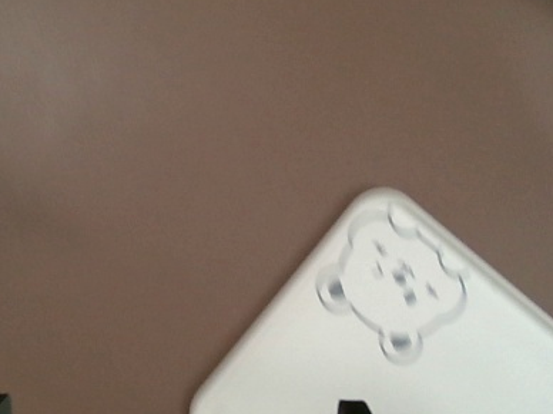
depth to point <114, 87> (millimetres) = 453
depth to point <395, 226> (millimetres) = 480
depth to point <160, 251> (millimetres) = 454
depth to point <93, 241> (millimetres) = 446
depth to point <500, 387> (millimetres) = 486
